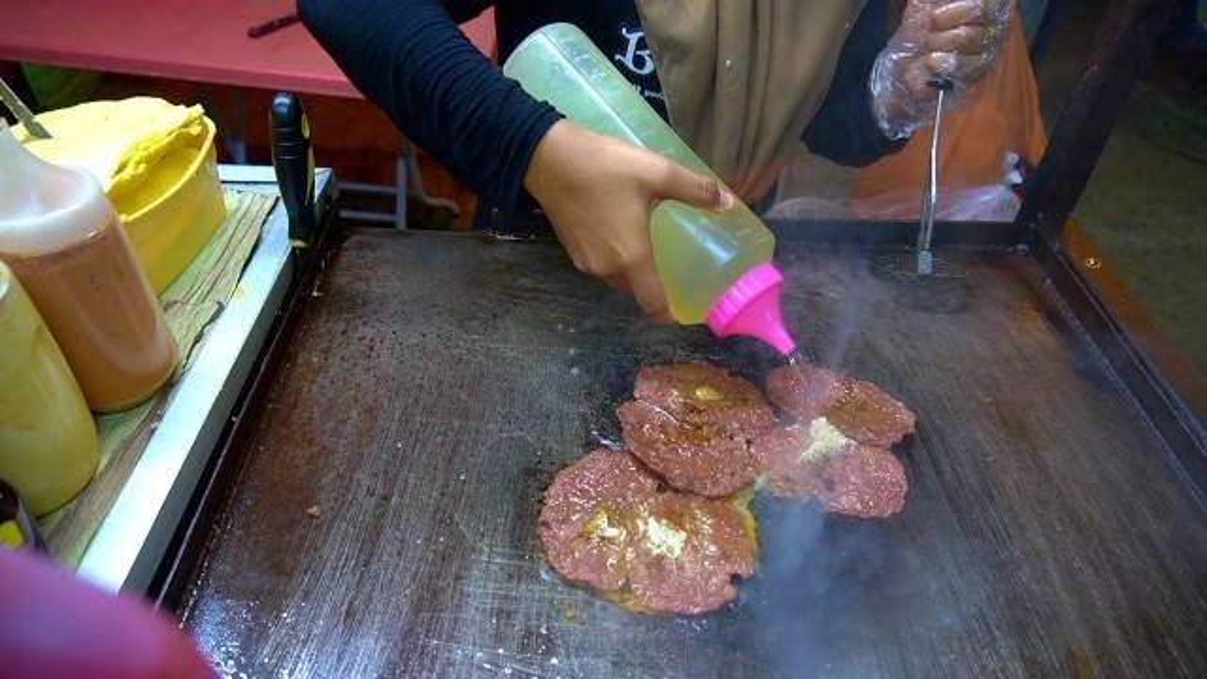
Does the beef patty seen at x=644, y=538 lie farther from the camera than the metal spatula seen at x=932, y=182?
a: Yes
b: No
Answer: b
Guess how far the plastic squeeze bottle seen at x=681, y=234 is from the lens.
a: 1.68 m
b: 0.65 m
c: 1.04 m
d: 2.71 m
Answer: b
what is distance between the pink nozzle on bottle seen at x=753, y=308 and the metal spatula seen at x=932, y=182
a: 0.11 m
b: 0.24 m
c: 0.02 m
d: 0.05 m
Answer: b
